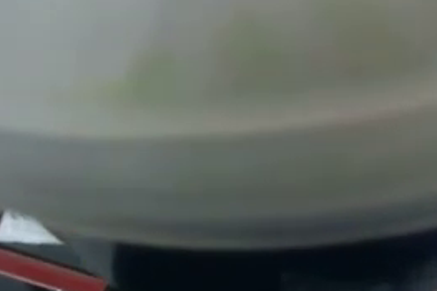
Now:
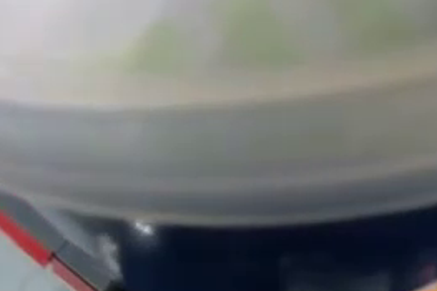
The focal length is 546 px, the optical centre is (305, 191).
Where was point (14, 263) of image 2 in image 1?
out of view
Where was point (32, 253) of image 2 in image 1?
out of view
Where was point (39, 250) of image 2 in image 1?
out of view
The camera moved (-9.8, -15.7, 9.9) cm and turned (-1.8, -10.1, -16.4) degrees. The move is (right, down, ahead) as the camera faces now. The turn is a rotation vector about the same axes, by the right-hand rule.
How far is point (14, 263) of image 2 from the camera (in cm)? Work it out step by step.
Same point in image 1: out of view, so can't triangulate
Depth by eye ≈ 123.0 cm
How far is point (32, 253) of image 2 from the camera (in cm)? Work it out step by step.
Same point in image 1: out of view, so can't triangulate
Depth by eye ≈ 116.2 cm
